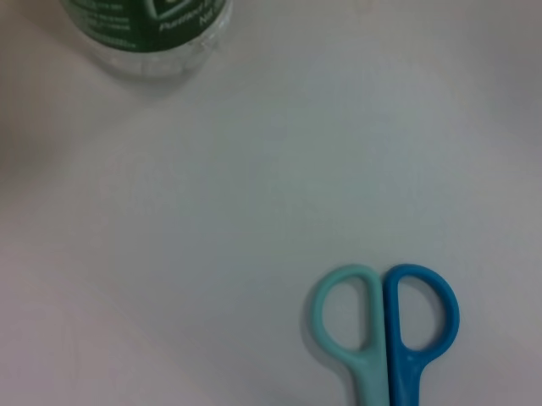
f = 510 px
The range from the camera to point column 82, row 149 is 19.4 cm.
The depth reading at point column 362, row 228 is 19.4 cm.
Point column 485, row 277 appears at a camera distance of 19.3 cm.
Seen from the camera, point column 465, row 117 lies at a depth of 20.3 cm.
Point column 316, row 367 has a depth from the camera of 18.5 cm.
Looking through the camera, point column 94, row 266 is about 18.8 cm away.
